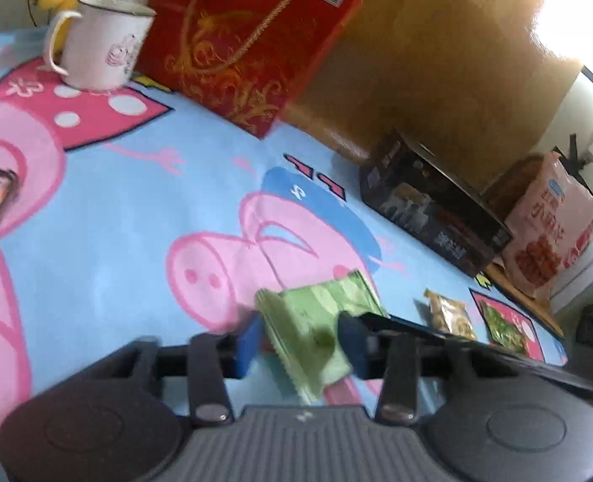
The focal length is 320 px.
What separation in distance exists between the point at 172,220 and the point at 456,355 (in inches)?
6.38

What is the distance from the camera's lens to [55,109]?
17.9 centimetres

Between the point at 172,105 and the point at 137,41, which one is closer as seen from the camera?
the point at 137,41

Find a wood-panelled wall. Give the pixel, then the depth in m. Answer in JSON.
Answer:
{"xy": [423, 62], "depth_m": 0.349}

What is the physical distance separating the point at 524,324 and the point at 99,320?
0.512 m

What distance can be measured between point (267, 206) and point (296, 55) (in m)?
0.158

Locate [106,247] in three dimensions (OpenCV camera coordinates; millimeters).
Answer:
(-97, 3, 140)

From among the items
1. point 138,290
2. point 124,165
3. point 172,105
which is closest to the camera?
point 138,290

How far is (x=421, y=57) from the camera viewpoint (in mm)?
346

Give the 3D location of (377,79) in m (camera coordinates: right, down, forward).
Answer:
(0.108, -0.220, 0.377)

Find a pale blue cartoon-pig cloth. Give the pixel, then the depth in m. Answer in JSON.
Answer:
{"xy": [120, 218], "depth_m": 0.156}

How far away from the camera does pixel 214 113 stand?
1.004 ft

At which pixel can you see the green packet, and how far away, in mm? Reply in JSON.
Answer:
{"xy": [309, 319], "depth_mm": 152}

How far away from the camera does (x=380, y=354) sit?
97mm

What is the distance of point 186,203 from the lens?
7.56 inches

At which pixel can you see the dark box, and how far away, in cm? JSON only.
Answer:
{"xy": [436, 209], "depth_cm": 32.8}

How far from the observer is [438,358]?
0.086 metres

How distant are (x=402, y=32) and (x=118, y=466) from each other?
0.460 meters

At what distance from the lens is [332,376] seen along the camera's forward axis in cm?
14.2

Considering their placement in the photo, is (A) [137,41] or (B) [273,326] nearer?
(B) [273,326]

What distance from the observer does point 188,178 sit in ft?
0.691
